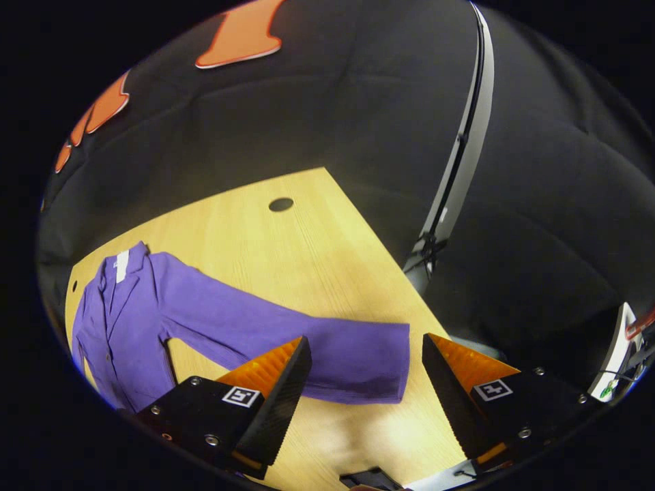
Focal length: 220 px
Depth reading at pixel (x=217, y=312) (centimeters)? Number only.
27.2
Depth reading at pixel (x=301, y=219) (centimeters)? Number only.
41.9
Depth reading at pixel (x=441, y=187) (centimeters)? Number only.
60.8
Depth reading at pixel (x=485, y=260) (centimeters)? Number only.
61.3
Depth reading at pixel (x=269, y=126) (centimeters)? Number only.
40.6
Depth reading at pixel (x=414, y=164) (centimeters)? Number only.
53.1
Where along the depth axis is pixel (x=432, y=108), counting from the camera (centimeters)? Number only.
38.4
